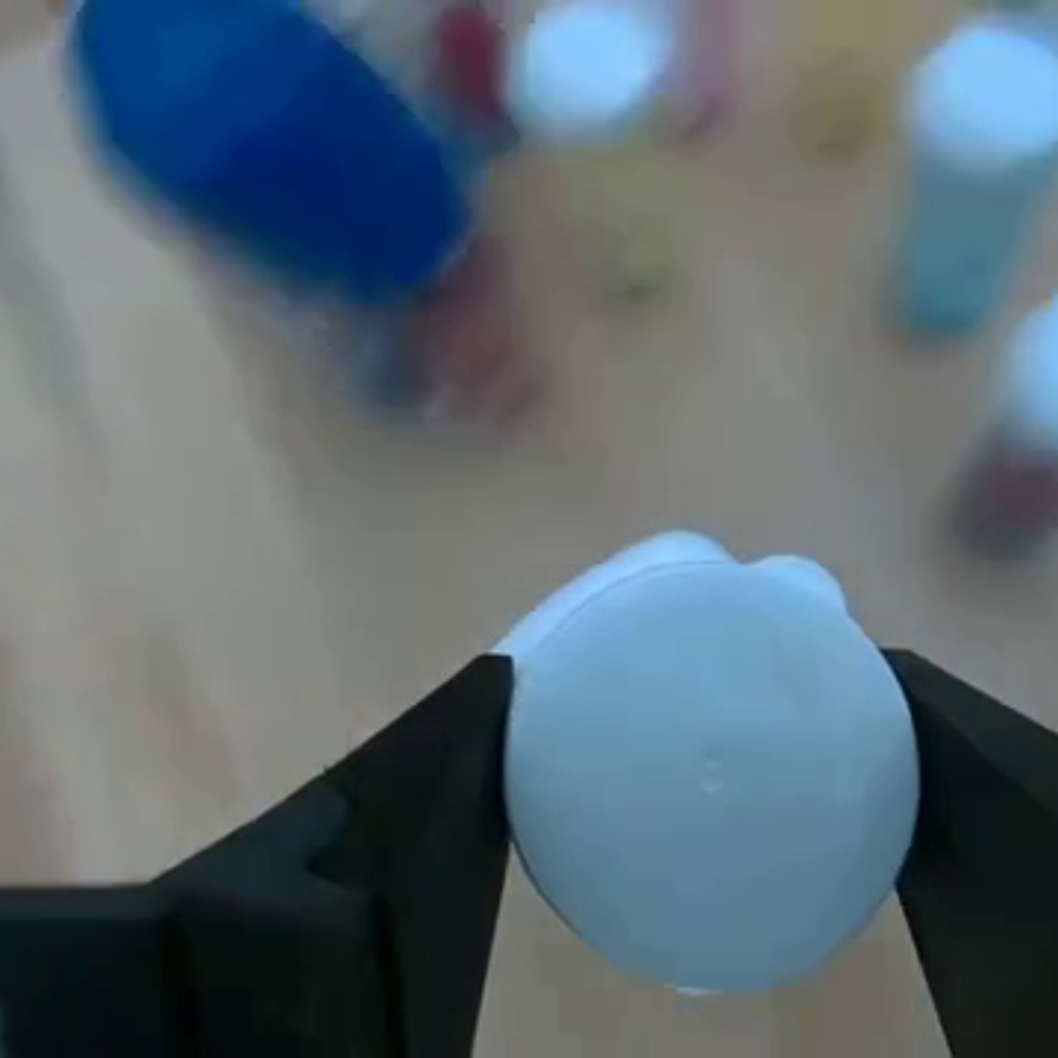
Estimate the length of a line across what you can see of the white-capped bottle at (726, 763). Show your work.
True size ≈ 3.8 cm
Edge pixels: (506, 768), (917, 759)
Size in pixels = √((917 - 506)² + (768 - 759)²) = 411 px
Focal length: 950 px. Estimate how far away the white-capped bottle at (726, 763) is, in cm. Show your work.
Depth = focal length × true size / size in pixels = 950 × 3.8 / 411 = 8.8 cm
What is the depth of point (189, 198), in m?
0.134
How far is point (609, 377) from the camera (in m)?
0.211
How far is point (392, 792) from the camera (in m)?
0.072
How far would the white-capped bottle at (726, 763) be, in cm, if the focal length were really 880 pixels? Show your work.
Depth = focal length × true size / size in pixels = 880 × 3.8 / 411 = 8.1 cm
